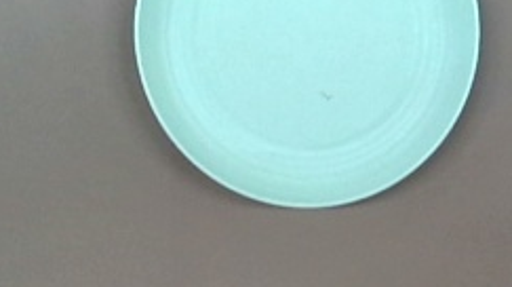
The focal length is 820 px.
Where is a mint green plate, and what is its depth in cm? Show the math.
Location: (306, 7)
Edges: (135, 30), (477, 30)
Apparent size = 477 - 135 = 342 px
True size ≈ 22.6 cm
Depth = focal length × true size / apparent size = 820 × 22.6 / 342 = 54.2 cm
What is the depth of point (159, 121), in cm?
57.0
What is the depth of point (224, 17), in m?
0.551
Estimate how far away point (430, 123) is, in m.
0.564
